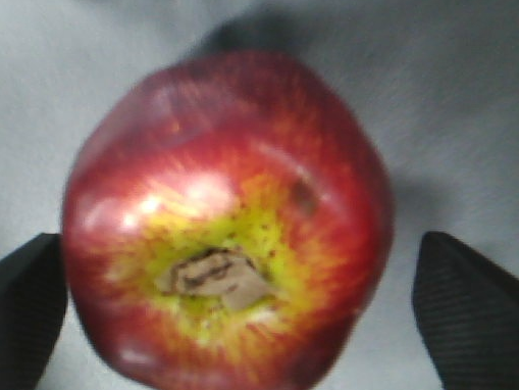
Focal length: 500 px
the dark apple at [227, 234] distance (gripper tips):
0.042 m
